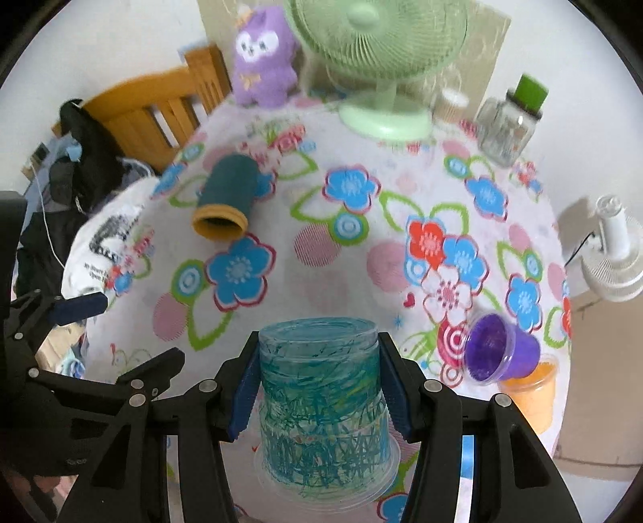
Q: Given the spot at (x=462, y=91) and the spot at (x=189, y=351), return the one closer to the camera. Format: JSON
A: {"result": "spot at (x=189, y=351)"}
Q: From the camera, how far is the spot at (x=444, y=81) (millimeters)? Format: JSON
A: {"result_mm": 335}
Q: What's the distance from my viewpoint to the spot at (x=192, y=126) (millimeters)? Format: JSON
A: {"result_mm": 538}
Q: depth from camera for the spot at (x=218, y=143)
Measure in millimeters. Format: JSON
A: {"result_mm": 368}
